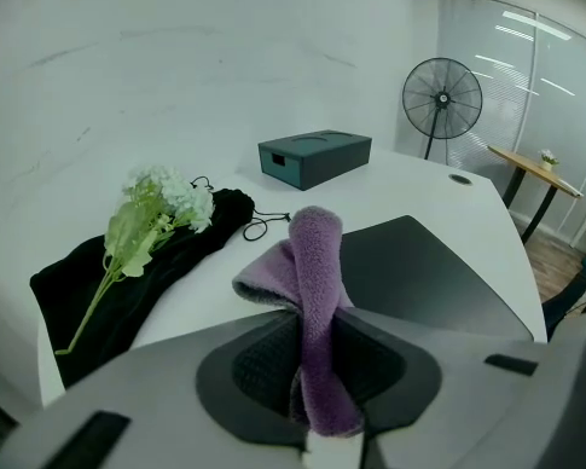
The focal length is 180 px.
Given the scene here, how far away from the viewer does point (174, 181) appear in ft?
0.657

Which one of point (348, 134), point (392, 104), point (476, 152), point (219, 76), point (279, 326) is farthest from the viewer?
point (476, 152)

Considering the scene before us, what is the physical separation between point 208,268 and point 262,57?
0.465 m

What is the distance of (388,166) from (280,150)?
290 millimetres

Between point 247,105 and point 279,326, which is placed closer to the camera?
point 279,326

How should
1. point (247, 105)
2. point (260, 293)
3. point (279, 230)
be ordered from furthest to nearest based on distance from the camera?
1. point (247, 105)
2. point (279, 230)
3. point (260, 293)

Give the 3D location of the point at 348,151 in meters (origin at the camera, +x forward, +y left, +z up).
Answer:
(0.362, -0.120, 0.181)

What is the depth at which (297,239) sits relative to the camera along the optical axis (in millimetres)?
110

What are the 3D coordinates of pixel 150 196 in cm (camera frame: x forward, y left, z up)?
(19.4, 17.5, 4.3)

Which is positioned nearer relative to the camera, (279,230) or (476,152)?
(279,230)

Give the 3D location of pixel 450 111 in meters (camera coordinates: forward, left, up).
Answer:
(1.099, -1.417, 1.113)

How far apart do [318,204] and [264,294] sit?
213mm

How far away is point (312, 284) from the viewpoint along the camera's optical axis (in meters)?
0.103

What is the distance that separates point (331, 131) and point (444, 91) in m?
1.657

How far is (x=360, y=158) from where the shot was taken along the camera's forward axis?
0.406 meters

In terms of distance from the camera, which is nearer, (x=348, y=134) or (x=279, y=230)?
(x=279, y=230)

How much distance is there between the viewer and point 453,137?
1200 millimetres

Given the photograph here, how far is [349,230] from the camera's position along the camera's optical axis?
24.2 cm

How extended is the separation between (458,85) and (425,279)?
1999 mm

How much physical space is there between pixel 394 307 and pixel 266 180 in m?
0.333

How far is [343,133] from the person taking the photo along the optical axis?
43.6cm

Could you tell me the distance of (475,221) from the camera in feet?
0.753

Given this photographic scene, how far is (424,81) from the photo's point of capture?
3.572 ft
